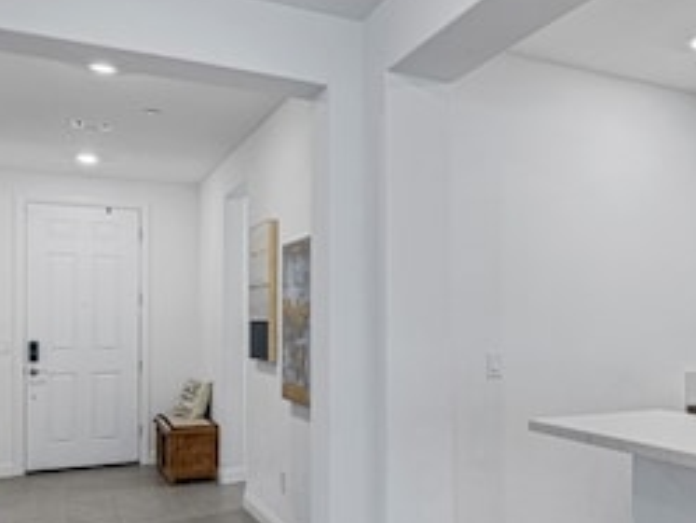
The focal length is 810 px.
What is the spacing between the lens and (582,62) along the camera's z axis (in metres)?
4.04

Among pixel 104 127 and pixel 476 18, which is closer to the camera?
pixel 476 18

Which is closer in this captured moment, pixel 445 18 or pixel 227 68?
pixel 445 18

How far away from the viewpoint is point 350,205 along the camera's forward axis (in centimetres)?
359

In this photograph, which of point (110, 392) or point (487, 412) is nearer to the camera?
point (487, 412)

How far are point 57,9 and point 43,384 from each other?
489 centimetres

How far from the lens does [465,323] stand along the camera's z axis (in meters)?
3.81

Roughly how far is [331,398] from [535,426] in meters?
1.75

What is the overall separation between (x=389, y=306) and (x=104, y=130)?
3.28m

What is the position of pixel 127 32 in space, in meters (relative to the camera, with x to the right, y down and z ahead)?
(-0.75, -0.82, 3.34)

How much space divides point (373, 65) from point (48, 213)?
4825mm

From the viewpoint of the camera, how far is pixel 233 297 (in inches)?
264

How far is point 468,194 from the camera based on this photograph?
3853 millimetres

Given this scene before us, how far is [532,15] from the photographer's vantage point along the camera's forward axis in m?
2.67

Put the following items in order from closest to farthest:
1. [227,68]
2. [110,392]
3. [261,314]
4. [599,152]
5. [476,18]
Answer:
[476,18], [227,68], [599,152], [261,314], [110,392]

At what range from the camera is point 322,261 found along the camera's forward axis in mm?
3630

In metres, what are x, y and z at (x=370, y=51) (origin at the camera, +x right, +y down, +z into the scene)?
(0.13, -0.87, 3.58)

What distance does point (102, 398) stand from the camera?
768cm

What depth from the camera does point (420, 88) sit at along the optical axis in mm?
3443

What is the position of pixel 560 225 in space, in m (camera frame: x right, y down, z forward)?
(1.08, -0.19, 4.03)

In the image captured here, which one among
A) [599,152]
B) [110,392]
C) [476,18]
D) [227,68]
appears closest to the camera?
[476,18]

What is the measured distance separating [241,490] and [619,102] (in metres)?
4.06

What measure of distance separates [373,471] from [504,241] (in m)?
1.26
